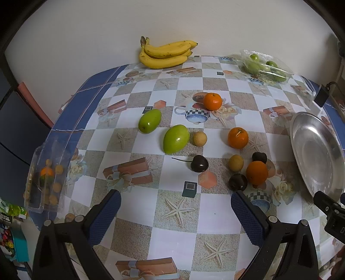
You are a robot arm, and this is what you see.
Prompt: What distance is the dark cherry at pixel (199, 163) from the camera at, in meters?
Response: approximately 0.195 meters

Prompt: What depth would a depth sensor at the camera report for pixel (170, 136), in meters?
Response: approximately 0.208 meters

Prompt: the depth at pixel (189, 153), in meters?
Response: approximately 0.224 meters

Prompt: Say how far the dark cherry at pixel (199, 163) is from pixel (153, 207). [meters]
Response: approximately 0.097 meters

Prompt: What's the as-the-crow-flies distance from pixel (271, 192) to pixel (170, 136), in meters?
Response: approximately 0.193 meters

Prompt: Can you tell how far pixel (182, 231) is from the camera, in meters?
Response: approximately 0.166 meters

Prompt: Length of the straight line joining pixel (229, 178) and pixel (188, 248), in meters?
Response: approximately 0.120 meters

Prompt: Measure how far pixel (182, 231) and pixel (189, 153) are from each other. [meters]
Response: approximately 0.125 meters

